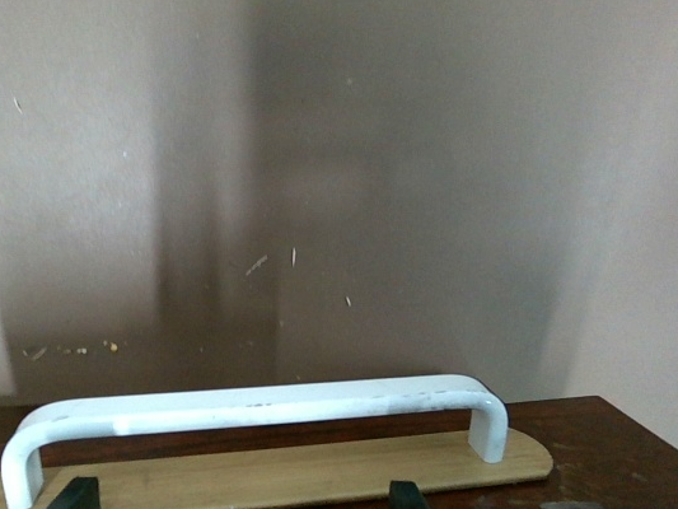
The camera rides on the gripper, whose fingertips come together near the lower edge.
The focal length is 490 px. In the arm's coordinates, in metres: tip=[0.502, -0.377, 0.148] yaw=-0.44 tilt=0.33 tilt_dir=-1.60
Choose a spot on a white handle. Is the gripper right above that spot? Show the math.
White handle: pixel (246, 407)
Spot straight below the gripper: (223, 314)
Gap right in the picture: about 0.002 m
Gap up in the picture: about 0.029 m (as if seen from straight overhead; perspective puts the point's pixel below the landing spot)
Picture right, in the arm's axes = (cos(yaw), sin(yaw)) = (cos(-0.44), sin(-0.44)) = (0.905, -0.426)
Picture up, in the arm's axes = (-sin(yaw), cos(yaw)) = (0.426, 0.905)
Move = gap right * picture right + gap up * picture up = 0.002 * (0.905, -0.426) + 0.029 * (0.426, 0.905) = (0.014, 0.025) m
Target = tip + move = (0.502, -0.377) + (0.014, 0.025) = (0.516, -0.352) m
Length of the move = sqrt(0.014^2 + 0.025^2) = 0.029 m
Lined up (within 0.02 m)? 0.029 >= 0.02, so no
